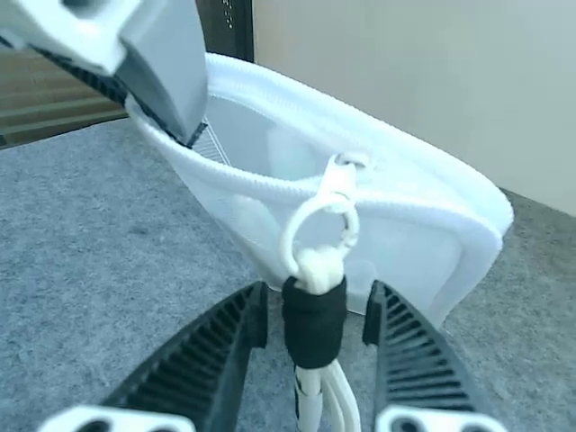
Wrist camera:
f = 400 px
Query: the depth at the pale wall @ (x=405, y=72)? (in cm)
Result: 47.5 cm.
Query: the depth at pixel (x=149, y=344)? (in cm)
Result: 26.9 cm.
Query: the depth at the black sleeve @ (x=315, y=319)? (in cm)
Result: 10.7 cm.
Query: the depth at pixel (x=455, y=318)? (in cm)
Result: 29.2 cm.
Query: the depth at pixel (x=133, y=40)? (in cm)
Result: 9.3 cm.
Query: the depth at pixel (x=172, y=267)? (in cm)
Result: 33.0 cm.
